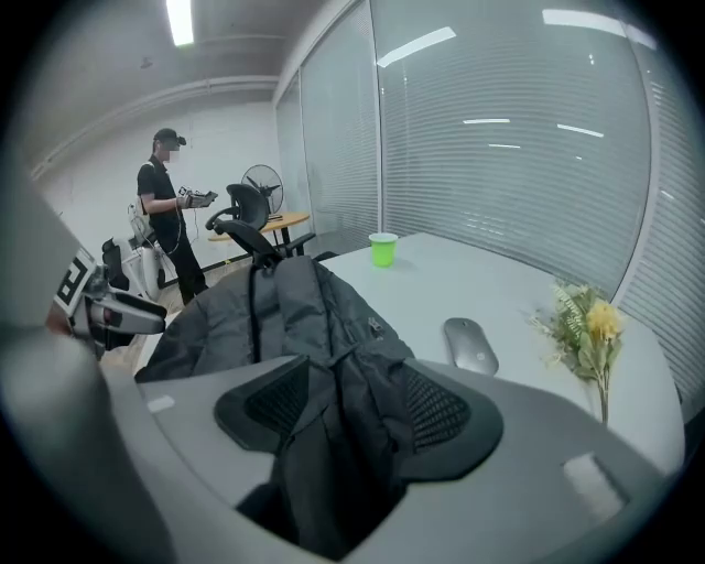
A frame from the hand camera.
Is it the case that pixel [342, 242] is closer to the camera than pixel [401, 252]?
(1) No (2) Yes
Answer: 1
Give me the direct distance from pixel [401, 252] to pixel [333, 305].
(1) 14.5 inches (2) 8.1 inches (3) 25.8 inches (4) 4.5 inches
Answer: 1
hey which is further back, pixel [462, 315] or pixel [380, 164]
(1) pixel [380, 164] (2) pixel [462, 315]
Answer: 1
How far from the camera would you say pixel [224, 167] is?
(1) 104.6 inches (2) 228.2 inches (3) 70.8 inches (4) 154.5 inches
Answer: 3
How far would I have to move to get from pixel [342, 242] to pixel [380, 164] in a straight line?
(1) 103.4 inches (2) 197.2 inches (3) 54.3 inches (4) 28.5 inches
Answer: 4
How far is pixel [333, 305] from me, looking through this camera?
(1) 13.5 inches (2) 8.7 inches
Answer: 2
